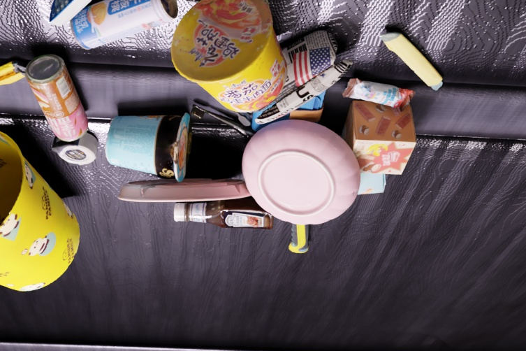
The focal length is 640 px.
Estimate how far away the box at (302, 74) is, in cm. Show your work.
Endpoints: (251, 124), (352, 62)
Actual size ≈ 16.5 cm
Size in pixels = sqrt((352 - 251)^2 + (124 - 62)^2) = 119 px
Depth = focal length * actual size / size in pixels = 640 * 16.5 / 119 = 88.7 cm
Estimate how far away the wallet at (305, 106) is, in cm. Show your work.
Endpoints: (250, 117), (324, 92)
Actual size ≈ 12.1 cm
Size in pixels = sqrt((324 - 250)^2 + (117 - 92)^2) = 78 px
Depth = focal length * actual size / size in pixels = 640 * 12.1 / 78 = 99.3 cm
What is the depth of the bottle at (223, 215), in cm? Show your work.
Endpoints: (173, 216), (272, 218)
Actual size ≈ 19.5 cm
Size in pixels = sqrt((272 - 173)^2 + (218 - 216)^2) = 99 px
Depth = focal length * actual size / size in pixels = 640 * 19.5 / 99 = 126.1 cm
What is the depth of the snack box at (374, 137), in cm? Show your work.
Endpoints: (379, 104), (379, 173)
Actual size ≈ 11.0 cm
Size in pixels = 173 - 104 = 69 px
Depth = focal length * actual size / size in pixels = 640 * 11.0 / 69 = 102.0 cm
